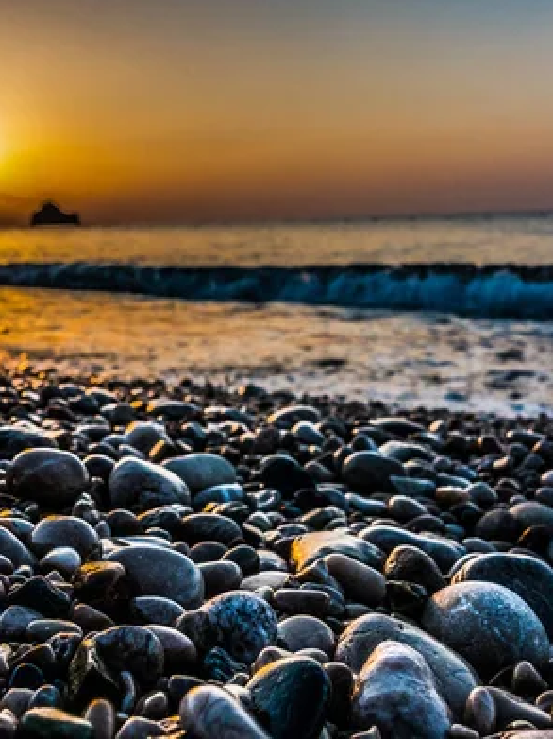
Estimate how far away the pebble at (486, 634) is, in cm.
46.8
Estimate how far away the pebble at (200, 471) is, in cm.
71.2
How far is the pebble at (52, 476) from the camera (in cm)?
62.4
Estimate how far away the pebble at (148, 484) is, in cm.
65.0
